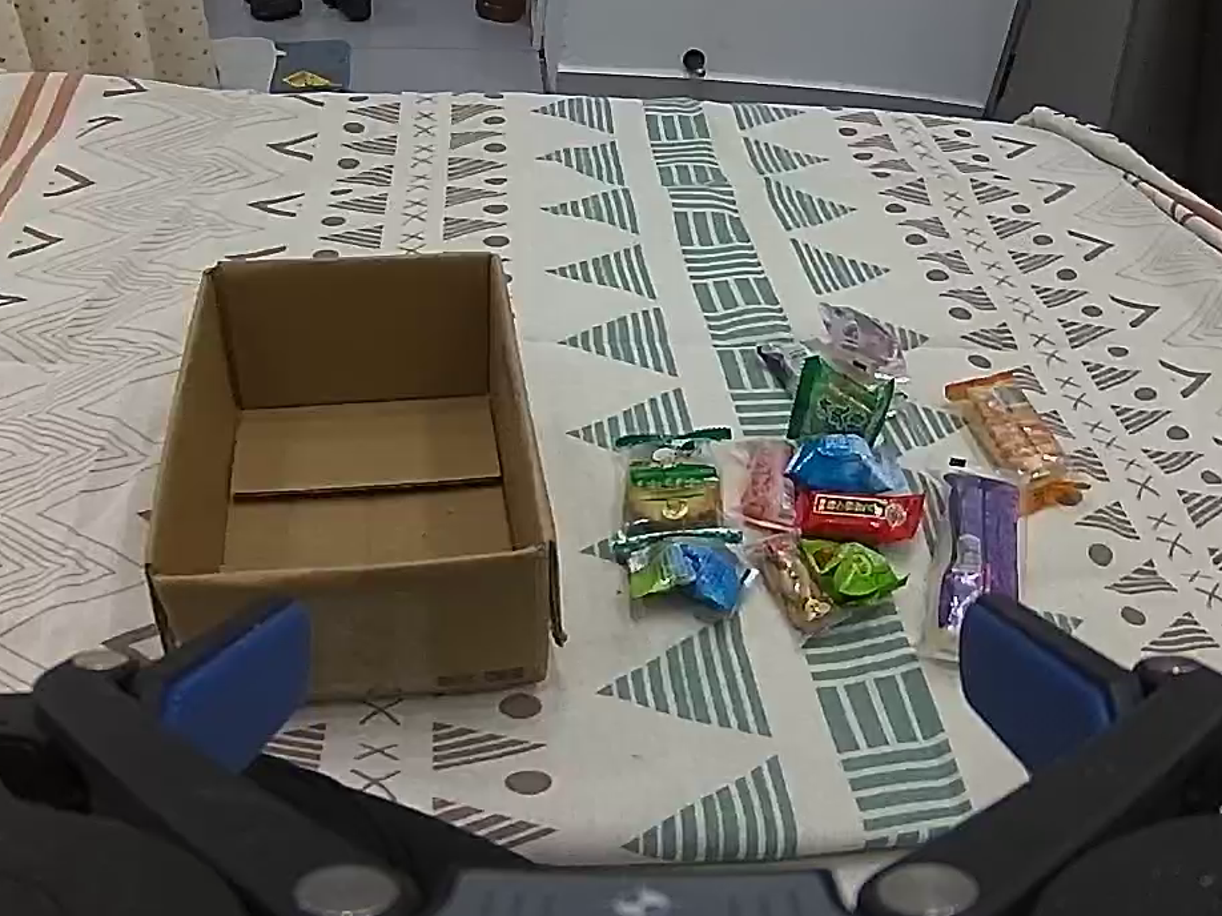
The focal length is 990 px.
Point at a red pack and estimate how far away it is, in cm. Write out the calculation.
Pixel: (876, 519)
Endpoints: (799, 514), (922, 519)
Size in pixels = sqrt((922 - 799)^2 + (519 - 514)^2) = 123 px
True size ≈ 6.5 cm
Depth = focal length * true size / size in pixels = 990 * 6.5 / 123 = 52.3 cm
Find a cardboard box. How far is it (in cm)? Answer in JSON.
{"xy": [352, 459], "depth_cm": 49.8}
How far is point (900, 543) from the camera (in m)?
0.503
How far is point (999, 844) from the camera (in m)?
0.064
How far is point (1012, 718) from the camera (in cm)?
11.8
